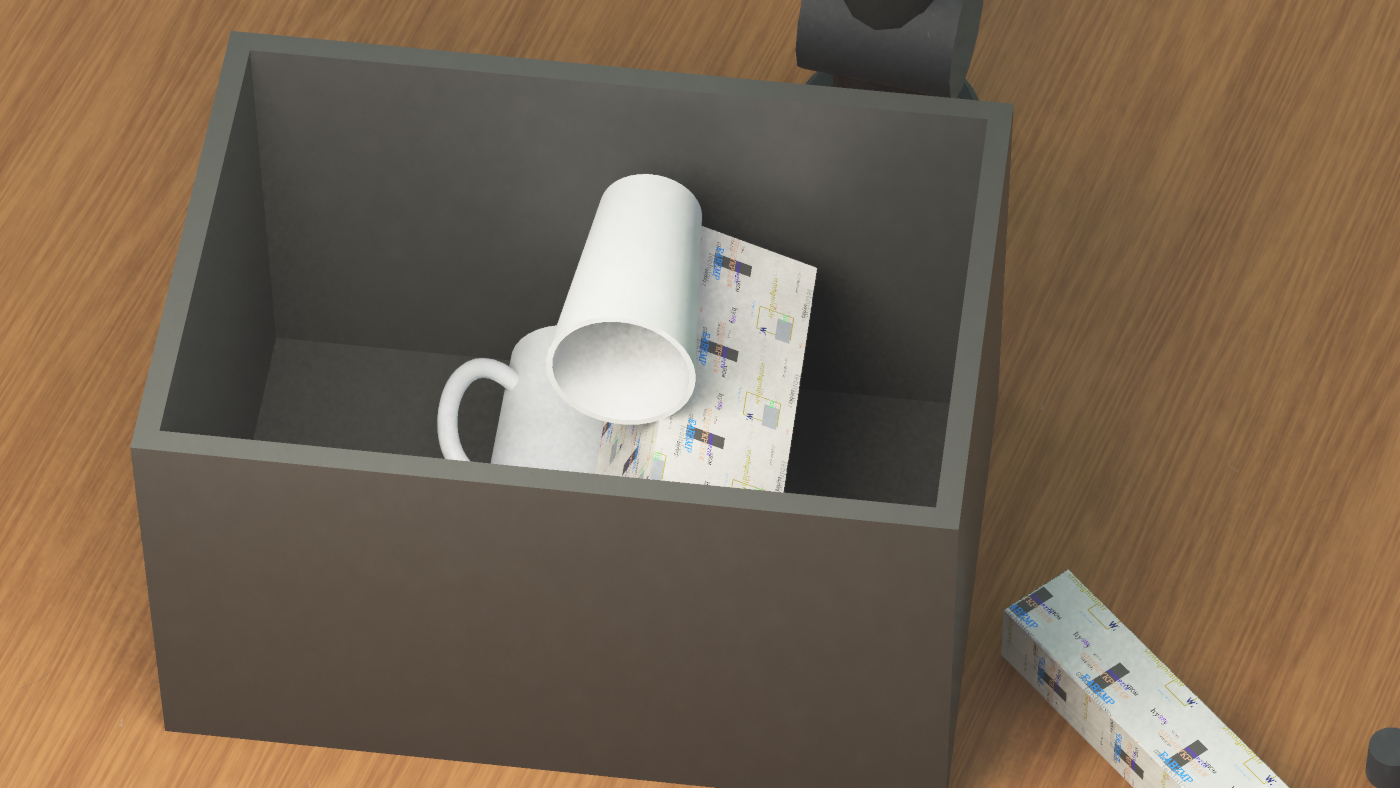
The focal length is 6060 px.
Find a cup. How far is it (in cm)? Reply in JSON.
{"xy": [632, 306], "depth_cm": 283.3}
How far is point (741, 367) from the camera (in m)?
2.907
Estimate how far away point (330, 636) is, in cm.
286.1
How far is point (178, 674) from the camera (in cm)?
290.1
